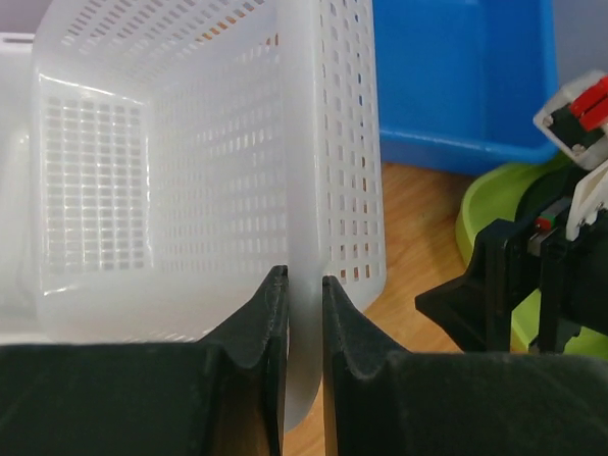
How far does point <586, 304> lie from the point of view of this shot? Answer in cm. 20.5 centimetres
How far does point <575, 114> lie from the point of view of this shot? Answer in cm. 19.1 centimetres
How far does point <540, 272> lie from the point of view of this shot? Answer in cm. 22.3 centimetres
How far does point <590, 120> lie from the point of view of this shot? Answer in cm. 18.6 centimetres
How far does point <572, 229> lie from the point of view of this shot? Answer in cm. 19.9 centimetres
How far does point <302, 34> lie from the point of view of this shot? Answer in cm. 12.8 centimetres
